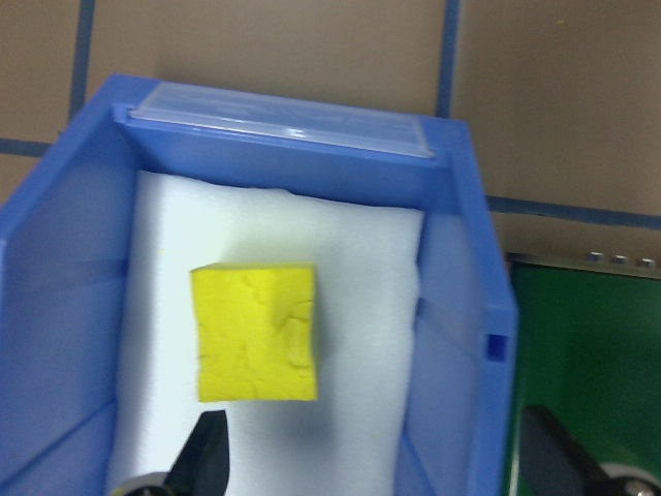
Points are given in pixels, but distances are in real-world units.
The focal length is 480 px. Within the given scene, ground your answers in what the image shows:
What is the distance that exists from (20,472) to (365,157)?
21.8cm

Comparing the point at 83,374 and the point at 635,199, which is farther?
the point at 635,199

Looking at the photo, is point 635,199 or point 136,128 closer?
point 136,128

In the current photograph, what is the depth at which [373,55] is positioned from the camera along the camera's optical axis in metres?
0.331

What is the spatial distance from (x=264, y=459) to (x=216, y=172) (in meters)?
0.180

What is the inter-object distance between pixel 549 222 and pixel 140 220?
271mm

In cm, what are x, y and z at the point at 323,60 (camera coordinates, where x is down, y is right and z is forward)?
(-13.0, -0.8, 33.2)

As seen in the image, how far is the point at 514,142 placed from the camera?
1.082 ft

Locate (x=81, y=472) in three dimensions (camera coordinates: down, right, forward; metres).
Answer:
(0.118, -0.134, 0.251)

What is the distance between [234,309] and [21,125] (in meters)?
0.225

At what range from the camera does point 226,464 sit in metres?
0.140

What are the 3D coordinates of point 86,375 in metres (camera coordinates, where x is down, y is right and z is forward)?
(0.067, -0.131, 0.251)

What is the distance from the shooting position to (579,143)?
33.1cm

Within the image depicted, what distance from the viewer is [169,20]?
1.089 ft

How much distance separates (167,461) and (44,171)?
0.187 m

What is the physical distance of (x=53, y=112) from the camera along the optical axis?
1.106 feet

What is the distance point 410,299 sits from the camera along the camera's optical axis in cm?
29.6

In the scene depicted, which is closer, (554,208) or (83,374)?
(83,374)

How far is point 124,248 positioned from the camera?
11.02 inches

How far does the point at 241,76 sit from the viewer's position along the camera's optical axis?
33.4 cm

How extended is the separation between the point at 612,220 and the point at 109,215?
0.325m
